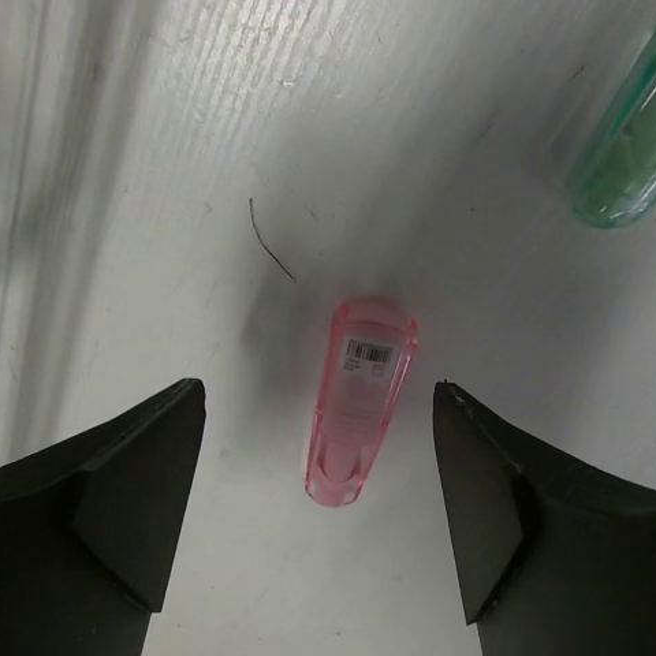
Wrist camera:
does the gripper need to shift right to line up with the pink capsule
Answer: Yes.
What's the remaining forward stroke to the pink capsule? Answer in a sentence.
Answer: Projected onto the approach axis, the distance from the fingertips to the pink capsule comes to 9 mm.
